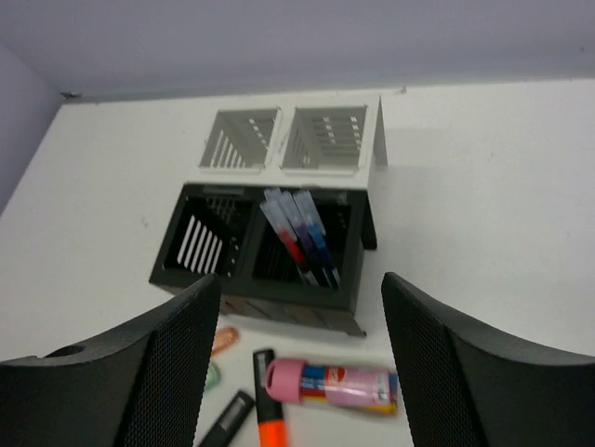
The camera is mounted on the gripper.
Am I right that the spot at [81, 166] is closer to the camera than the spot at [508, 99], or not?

nope

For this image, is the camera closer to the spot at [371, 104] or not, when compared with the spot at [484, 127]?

yep

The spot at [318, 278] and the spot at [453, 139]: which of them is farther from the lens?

the spot at [453, 139]

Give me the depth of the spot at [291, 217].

322 mm

